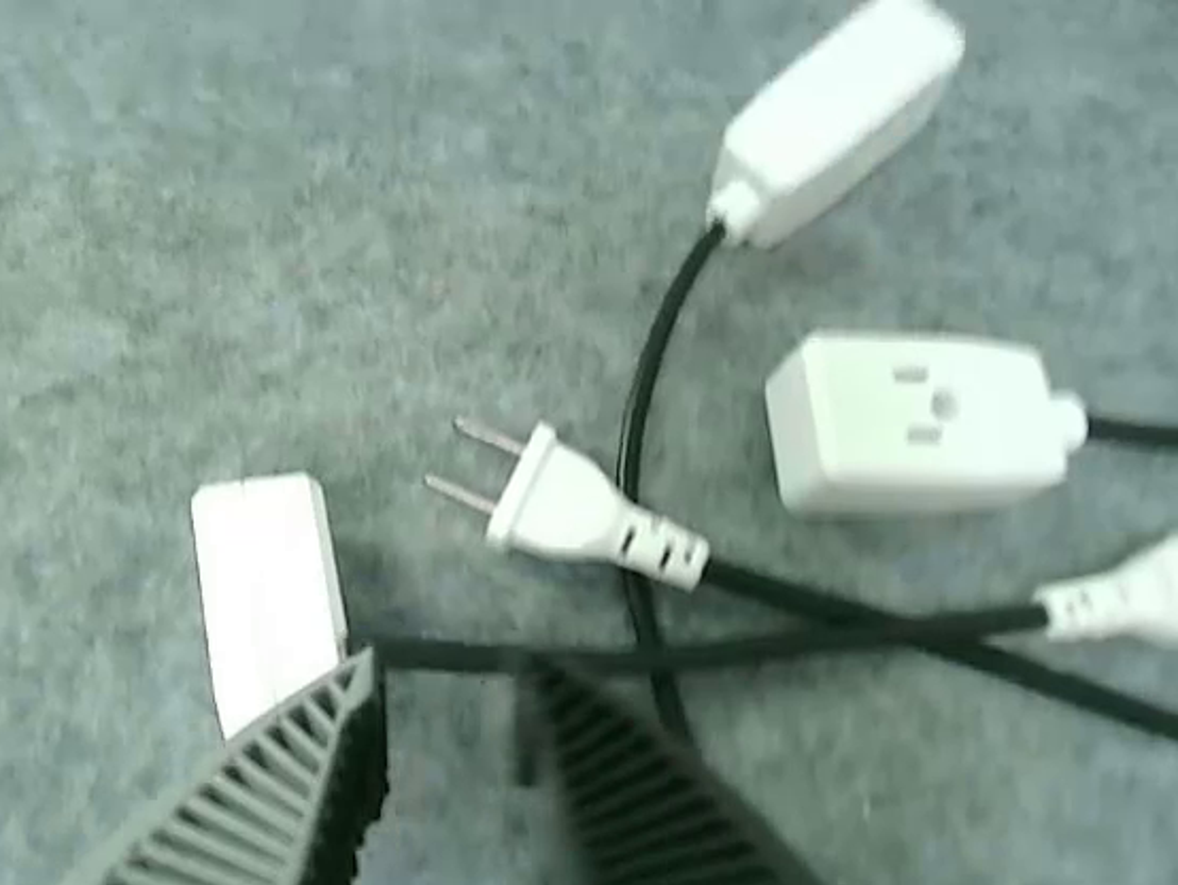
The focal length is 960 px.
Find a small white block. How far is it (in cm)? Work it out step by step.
Position in the image: (268, 598)
Edges: (204, 612), (341, 593)
Size in pixels = √((341 − 204)² + (612 − 593)²) = 138 px
Physical size ≈ 2.1 cm
Depth = focal length × physical size ÷ size in pixels = 960 × 2.1 ÷ 138 = 14.6 cm
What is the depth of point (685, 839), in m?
0.090
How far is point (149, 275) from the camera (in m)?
0.203
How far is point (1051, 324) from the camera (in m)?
0.207
